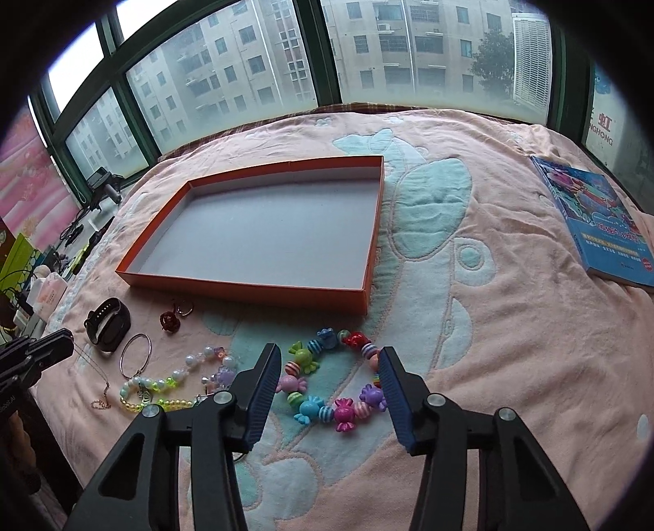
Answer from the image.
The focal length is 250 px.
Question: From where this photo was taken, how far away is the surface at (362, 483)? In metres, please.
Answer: roughly 0.102 metres

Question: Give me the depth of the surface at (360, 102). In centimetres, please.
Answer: roughly 44.8 centimetres

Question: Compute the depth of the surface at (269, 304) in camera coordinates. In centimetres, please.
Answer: roughly 18.5 centimetres

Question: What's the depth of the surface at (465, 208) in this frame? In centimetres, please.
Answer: roughly 21.8 centimetres

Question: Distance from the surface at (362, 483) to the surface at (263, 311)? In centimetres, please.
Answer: roughly 13.9 centimetres

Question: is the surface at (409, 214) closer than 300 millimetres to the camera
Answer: yes

